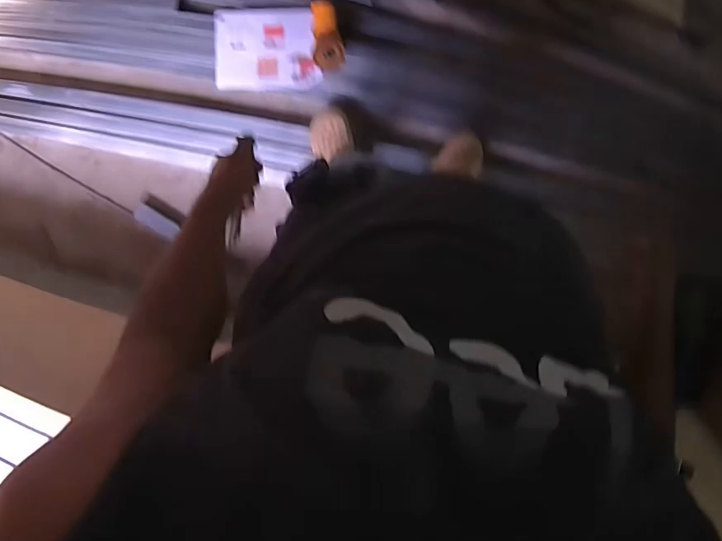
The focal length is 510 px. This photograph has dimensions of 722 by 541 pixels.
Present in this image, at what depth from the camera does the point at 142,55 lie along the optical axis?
1.22m

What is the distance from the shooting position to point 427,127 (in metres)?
1.28

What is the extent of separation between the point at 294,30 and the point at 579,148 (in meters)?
0.82

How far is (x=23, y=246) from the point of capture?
1390 mm

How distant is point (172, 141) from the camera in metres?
1.31

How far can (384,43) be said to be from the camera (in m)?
1.22

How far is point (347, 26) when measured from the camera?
121.0cm

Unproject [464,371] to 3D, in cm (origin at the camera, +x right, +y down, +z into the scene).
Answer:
(5.1, 5.0, 24.2)

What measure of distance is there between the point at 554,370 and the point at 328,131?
1.09m

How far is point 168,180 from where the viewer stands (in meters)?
1.33

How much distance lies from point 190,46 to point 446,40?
0.69 metres

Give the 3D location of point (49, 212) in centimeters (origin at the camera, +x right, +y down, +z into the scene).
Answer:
(-97.0, -15.7, 136.3)

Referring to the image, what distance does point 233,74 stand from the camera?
4.042 ft

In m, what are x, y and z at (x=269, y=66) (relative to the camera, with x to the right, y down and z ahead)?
(-0.236, -0.528, 1.223)

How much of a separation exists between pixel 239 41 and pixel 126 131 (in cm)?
41.8

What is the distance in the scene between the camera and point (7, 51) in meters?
1.15
